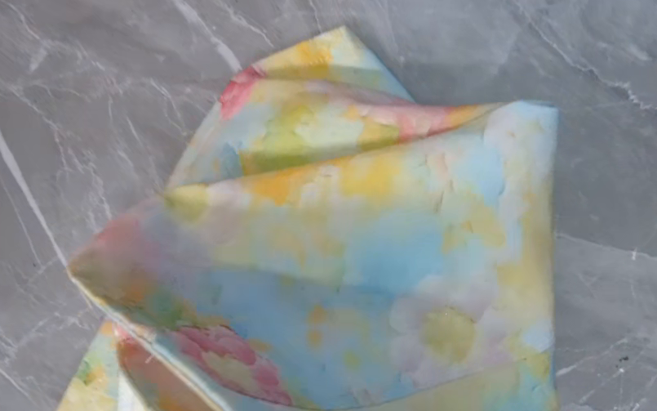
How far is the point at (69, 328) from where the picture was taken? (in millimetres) It's roughly 295 millimetres from the lens.
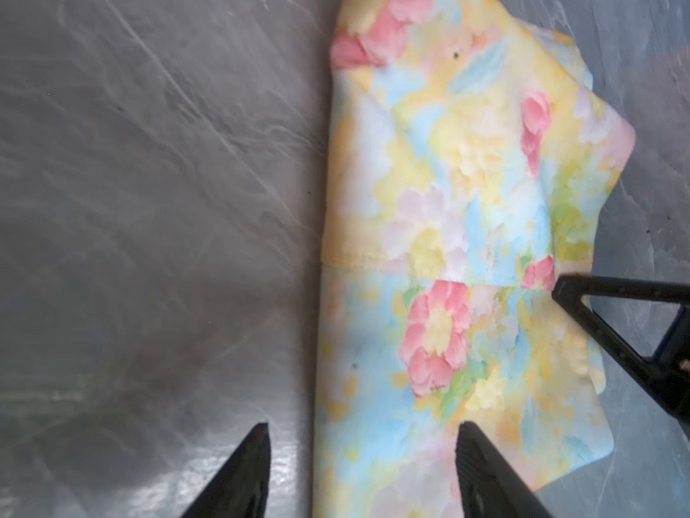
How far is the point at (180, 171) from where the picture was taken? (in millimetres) It's roughly 114 millimetres from the lens.
